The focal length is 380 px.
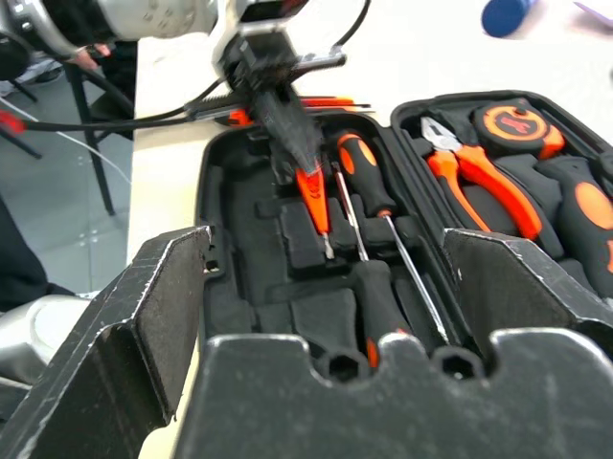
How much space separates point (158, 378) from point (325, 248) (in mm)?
169

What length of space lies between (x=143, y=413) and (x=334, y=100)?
0.333 m

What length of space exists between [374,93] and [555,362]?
367 mm

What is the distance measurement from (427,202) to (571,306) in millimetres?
191

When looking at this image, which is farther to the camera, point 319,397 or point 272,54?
point 272,54

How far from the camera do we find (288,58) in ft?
0.798

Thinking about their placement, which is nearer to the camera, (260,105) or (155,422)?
(155,422)

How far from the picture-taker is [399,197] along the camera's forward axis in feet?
0.824

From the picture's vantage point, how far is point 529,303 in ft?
0.216

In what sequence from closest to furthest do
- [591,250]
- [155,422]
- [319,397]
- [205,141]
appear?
[319,397], [155,422], [591,250], [205,141]

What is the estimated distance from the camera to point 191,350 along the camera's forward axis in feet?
0.266

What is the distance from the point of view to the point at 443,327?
0.195m

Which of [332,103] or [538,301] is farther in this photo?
[332,103]

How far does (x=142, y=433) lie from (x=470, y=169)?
0.256 metres

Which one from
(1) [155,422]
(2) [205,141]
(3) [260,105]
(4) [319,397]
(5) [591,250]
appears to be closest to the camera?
(4) [319,397]

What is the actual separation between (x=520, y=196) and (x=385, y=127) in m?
0.110

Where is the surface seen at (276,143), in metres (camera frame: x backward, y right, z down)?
(-0.282, -0.020, -0.062)

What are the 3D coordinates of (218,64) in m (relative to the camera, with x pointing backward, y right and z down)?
(-0.262, -0.059, -0.113)

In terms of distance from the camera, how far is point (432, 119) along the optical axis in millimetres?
311

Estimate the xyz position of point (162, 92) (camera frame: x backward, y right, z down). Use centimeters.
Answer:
(-40.4, -15.2, -14.4)

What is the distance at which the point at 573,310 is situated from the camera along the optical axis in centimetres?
5.8

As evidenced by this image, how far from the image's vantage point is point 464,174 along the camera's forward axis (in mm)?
265

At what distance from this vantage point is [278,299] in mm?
217
